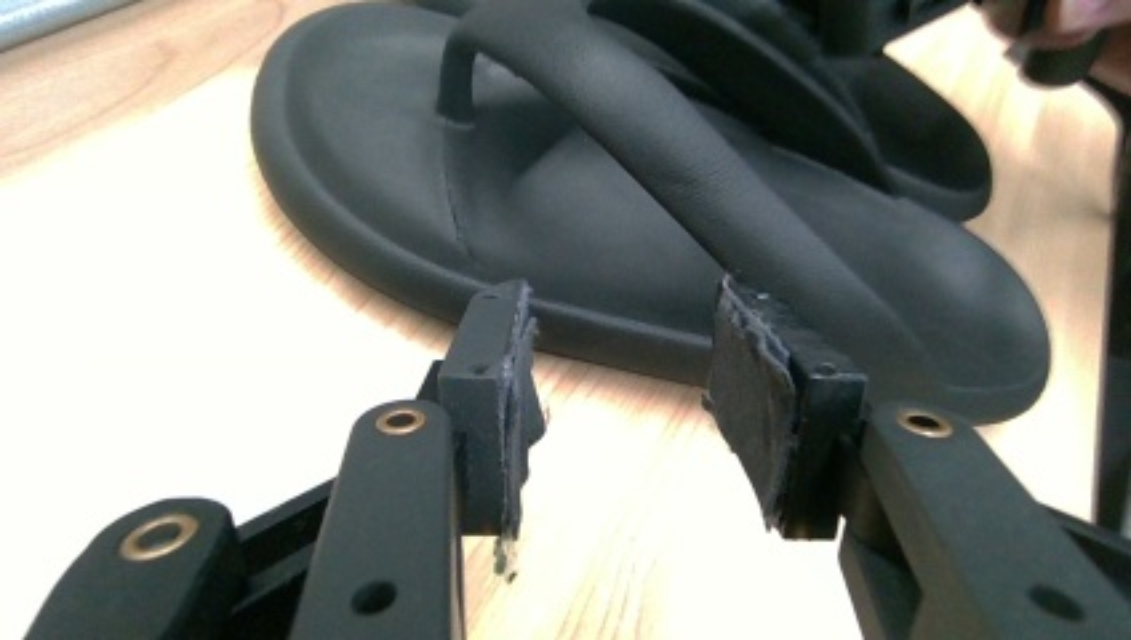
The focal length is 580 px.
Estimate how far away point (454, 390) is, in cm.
7.2
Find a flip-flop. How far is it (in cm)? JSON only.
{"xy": [468, 169], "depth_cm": 17.3}
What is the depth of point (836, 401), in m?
0.075
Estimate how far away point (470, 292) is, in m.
0.158
